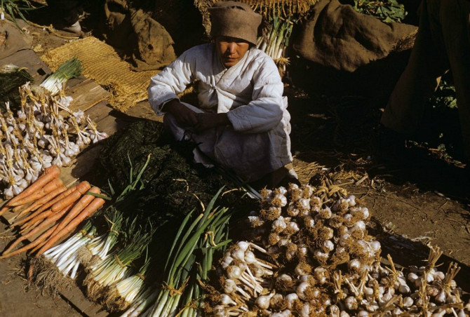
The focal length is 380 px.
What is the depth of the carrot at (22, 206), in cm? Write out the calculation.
Edge pixels: (11, 210), (31, 203)
Real size ≈ 20.3 cm
Apparent size = √((31 − 11)² + (210 − 203)²) = 21 px
Distance = focal length × real size / apparent size = 380 × 20.3 / 21 = 367.3 cm
